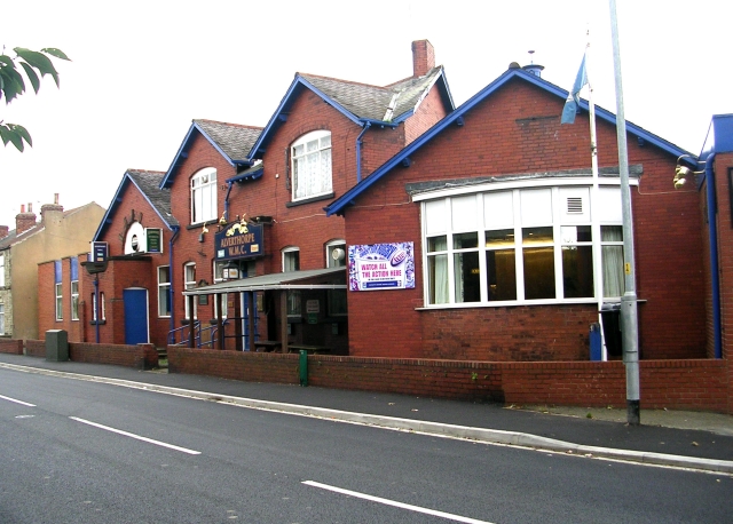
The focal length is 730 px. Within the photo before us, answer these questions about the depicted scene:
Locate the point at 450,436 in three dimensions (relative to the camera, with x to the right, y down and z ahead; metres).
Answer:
(1.29, 2.67, 11.08)

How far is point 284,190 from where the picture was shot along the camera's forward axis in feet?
76.8

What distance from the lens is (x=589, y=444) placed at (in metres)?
9.77

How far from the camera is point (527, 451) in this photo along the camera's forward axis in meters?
9.85

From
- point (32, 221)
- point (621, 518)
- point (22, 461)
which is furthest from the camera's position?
point (32, 221)

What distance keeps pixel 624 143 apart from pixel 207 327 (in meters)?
19.2

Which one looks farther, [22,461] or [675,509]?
[22,461]

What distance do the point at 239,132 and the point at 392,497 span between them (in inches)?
910

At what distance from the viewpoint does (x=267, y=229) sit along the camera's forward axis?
23797 millimetres

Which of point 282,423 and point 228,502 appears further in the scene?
point 282,423

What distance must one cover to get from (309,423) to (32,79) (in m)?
9.44

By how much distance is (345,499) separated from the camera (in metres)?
7.33

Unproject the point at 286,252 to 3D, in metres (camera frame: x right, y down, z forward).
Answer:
(-2.60, -0.32, 23.72)

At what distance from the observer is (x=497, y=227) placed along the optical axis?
15438 mm

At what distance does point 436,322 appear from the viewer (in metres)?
16.2

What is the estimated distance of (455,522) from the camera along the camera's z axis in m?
6.45

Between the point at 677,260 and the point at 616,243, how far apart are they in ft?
4.04

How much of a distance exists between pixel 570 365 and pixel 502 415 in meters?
1.67

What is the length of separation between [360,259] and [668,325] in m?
6.89

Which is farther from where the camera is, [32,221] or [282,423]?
[32,221]

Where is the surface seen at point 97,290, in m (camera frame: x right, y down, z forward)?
(-12.13, 1.27, 32.75)

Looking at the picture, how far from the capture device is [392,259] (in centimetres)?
1678

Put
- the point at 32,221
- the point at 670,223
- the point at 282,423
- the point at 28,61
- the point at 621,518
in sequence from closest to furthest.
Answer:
the point at 28,61 → the point at 621,518 → the point at 282,423 → the point at 670,223 → the point at 32,221
